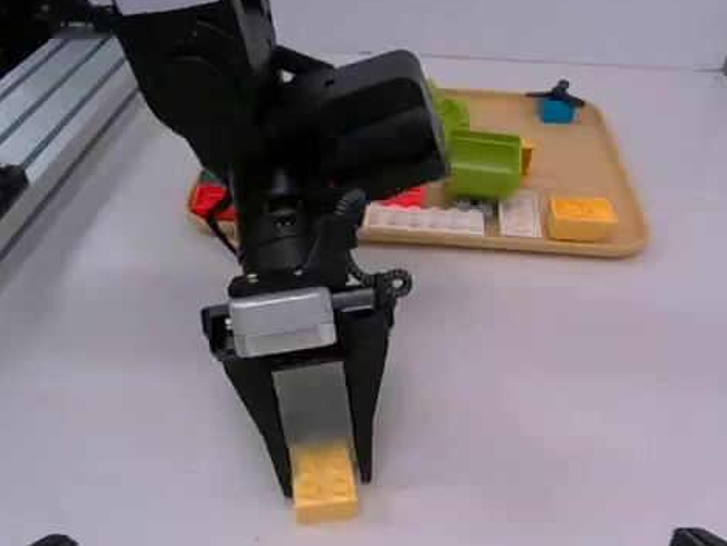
If the white brick near (425, 222) slides left in the image, does the sideways gap between it and the yellow brick near (582, 219) get smaller?
A: no B: yes
A

If a tape measure were stretched from the yellow brick near (582, 219) to the white brick near (425, 222), which way would it unroll in the image, left or right?
A: left B: right
A

